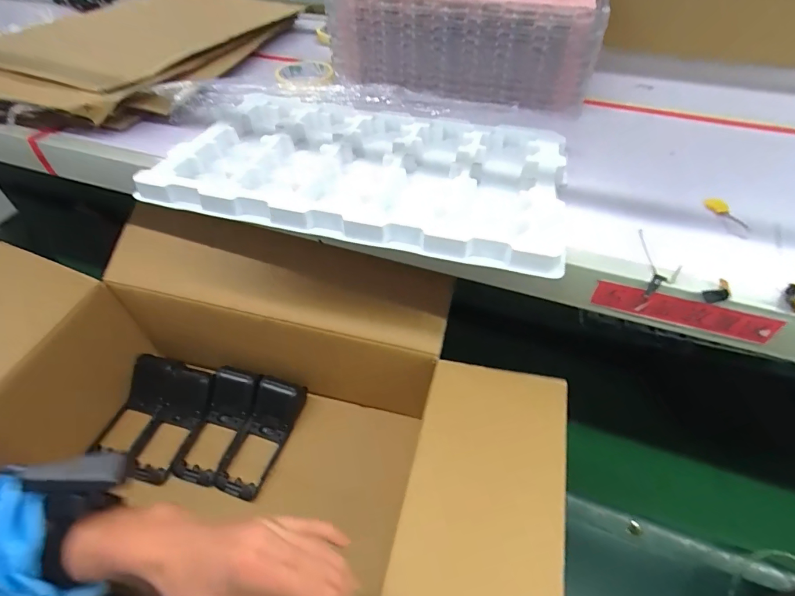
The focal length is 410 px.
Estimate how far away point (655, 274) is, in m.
0.369
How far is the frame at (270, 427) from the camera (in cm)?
67.1
